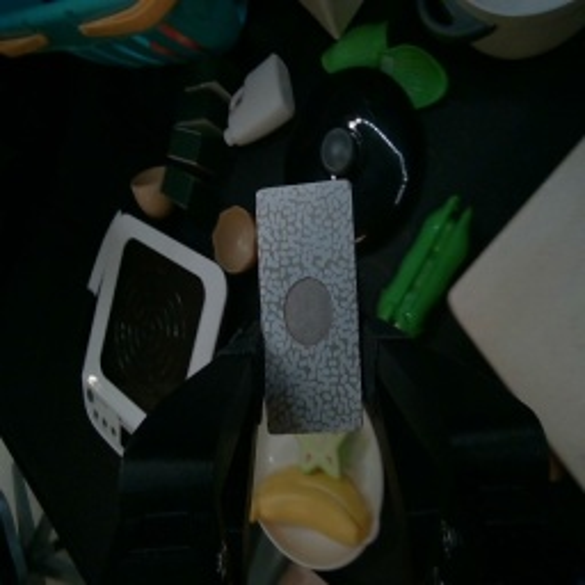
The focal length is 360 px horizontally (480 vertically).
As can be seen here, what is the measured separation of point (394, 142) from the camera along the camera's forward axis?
10.34 inches

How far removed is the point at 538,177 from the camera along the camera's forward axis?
0.231 m

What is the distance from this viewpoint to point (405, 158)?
26.0cm

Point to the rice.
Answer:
(305,309)
